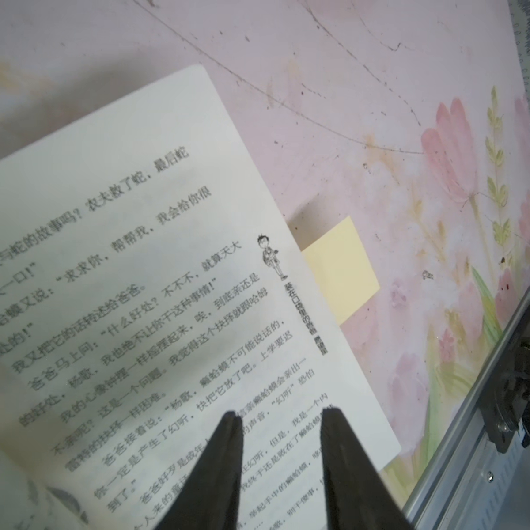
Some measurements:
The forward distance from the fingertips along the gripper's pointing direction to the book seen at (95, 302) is 0.031 m.
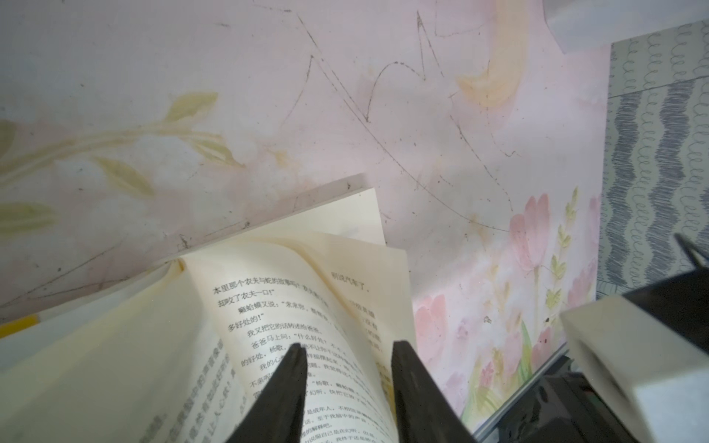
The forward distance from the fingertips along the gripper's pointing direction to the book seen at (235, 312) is 0.044 m.
